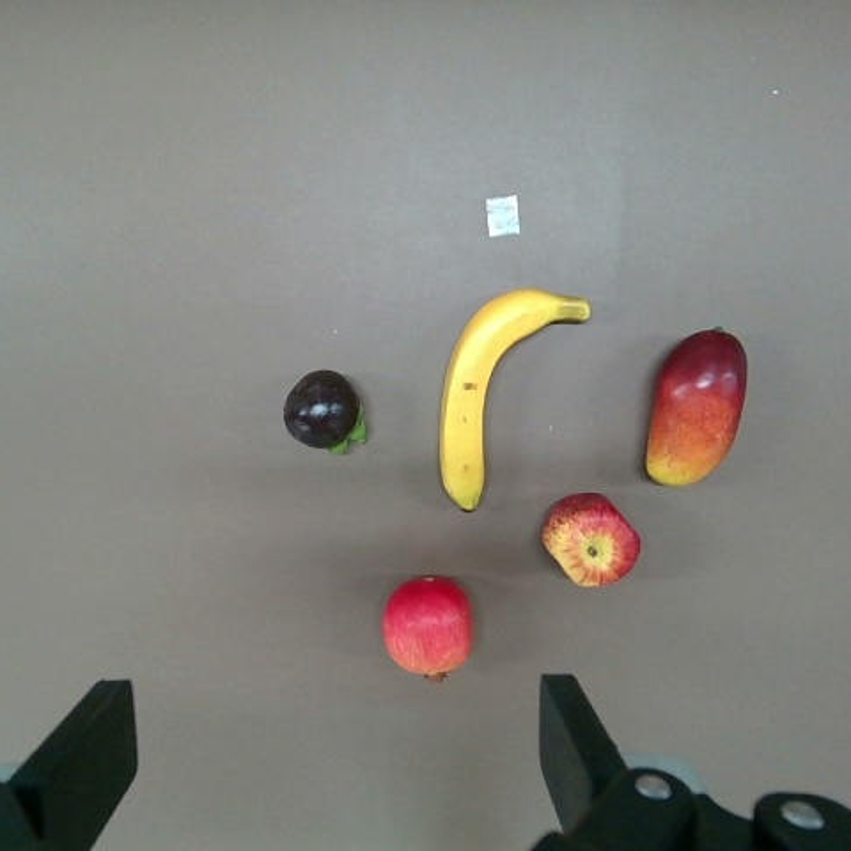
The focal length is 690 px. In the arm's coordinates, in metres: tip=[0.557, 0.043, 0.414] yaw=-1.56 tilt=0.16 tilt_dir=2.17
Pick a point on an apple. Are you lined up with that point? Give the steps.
Apple: at (589, 539)
Where the gripper would land: (439, 420)
Offset right in the image: about 0.116 m
Offset up in the image: about -0.085 m
Image right, in the arm's axes = (cos(yaw), sin(yaw)) = (cos(-1.56), sin(-1.56)) = (0.011, -1.000)
Image up, in the arm's axes = (-sin(yaw), cos(yaw)) = (1.000, 0.011)
Move = offset right * image right + offset up * image up = 0.116 * (0.011, -1.000) + (-0.085) * (1.000, 0.011) = (-0.084, -0.117) m
New position = tip + move = (0.557, 0.043) + (-0.084, -0.117) = (0.473, -0.074) m
Length of the move = sqrt((-0.084)^2 + (-0.117)^2) = 0.144 m
Lined up (within 0.02 m)? 0.144 >= 0.02, so no
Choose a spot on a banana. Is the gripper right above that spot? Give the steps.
Banana: at (515, 314)
Where the gripper would land: (439, 420)
Offset right in the image: about 0.059 m
Offset up in the image: about 0.084 m
Image right, in the arm's axes = (cos(yaw), sin(yaw)) = (cos(-1.56), sin(-1.56)) = (0.011, -1.000)
Image up, in the arm's axes = (-sin(yaw), cos(yaw)) = (1.000, 0.011)
Move = offset right * image right + offset up * image up = 0.059 * (0.011, -1.000) + 0.084 * (1.000, 0.011) = (0.085, -0.058) m
New position = tip + move = (0.557, 0.043) + (0.085, -0.058) = (0.642, -0.015) m
Length of the move = sqrt(0.085^2 + (-0.058)^2) = 0.103 m
Lined up (within 0.02 m)? 0.103 >= 0.02, so no
